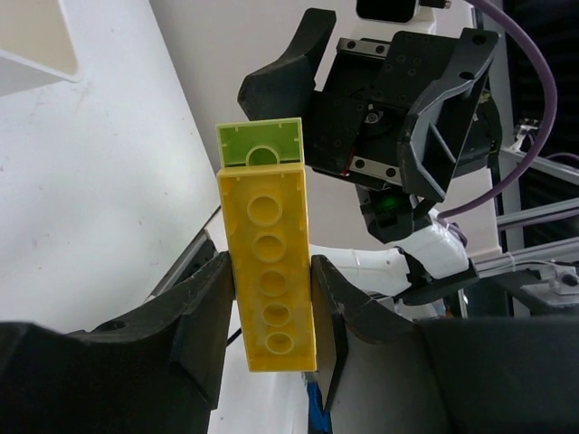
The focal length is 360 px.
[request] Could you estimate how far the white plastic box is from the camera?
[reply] Close to 23.8 centimeters.
